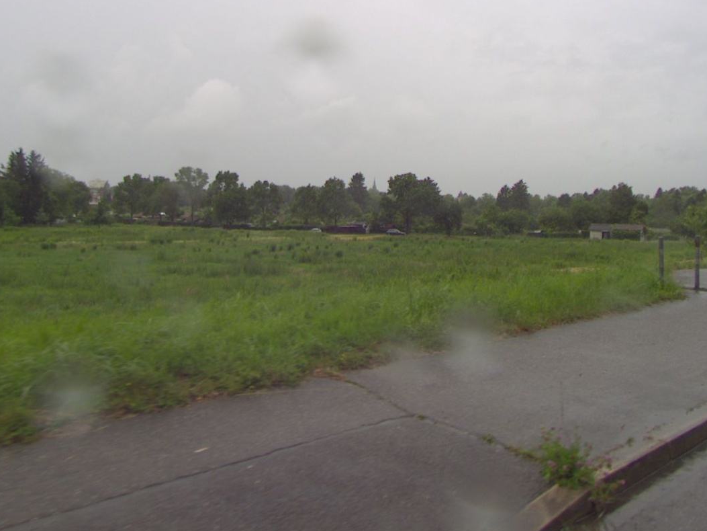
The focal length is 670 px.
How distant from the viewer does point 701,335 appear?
27.4 ft

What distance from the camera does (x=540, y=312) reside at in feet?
26.8

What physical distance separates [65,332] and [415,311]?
14.4 m

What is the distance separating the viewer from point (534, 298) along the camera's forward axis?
8.97 meters

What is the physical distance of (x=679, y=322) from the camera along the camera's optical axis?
903cm

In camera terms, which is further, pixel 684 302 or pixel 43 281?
pixel 43 281

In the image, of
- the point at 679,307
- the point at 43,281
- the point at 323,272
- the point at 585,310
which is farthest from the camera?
the point at 323,272

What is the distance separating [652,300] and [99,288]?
25.5 metres

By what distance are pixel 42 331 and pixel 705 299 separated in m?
16.2

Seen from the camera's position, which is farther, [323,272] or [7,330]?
[323,272]

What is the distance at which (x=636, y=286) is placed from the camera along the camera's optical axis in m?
10.8

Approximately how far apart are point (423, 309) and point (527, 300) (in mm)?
1968

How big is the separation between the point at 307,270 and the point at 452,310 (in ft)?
124

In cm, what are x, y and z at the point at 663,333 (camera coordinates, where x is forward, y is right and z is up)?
(817, 354, -72)

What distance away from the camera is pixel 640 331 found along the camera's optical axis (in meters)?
8.18

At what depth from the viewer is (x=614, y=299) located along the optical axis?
9.60 metres

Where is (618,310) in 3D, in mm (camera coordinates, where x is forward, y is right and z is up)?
(9448, 3523, -552)

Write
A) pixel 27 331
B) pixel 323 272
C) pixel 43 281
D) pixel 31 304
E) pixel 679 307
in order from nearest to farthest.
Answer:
pixel 679 307, pixel 27 331, pixel 31 304, pixel 43 281, pixel 323 272

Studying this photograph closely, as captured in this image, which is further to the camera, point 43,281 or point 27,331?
point 43,281

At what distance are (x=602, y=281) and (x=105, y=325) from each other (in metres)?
15.7

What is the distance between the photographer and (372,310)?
7.68 metres

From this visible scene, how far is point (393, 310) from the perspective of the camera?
723 cm

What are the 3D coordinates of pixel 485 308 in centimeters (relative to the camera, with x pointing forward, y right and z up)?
(796, 150, -46)
